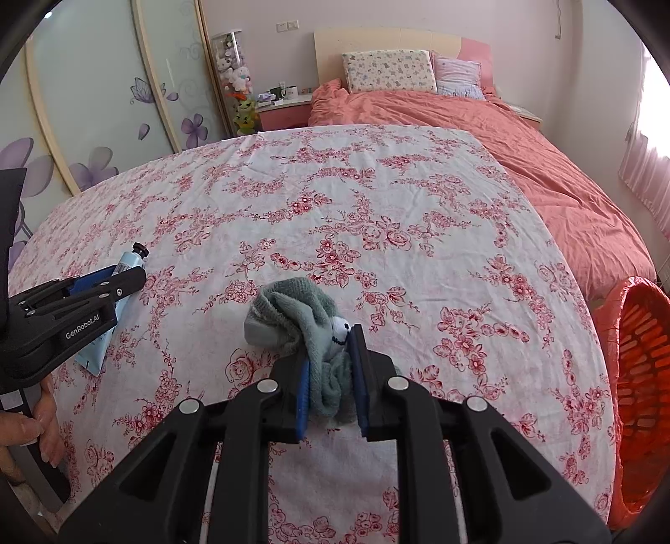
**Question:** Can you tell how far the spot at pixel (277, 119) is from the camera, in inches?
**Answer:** 64.2 inches

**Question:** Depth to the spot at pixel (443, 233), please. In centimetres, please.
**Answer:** 17.8 centimetres

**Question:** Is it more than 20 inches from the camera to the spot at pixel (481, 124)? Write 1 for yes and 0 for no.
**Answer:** 1

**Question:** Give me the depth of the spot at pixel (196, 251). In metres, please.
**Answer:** 0.190 metres

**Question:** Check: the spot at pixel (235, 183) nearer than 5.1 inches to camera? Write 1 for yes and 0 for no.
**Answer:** 0

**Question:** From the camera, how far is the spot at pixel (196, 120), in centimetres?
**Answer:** 146.0 centimetres

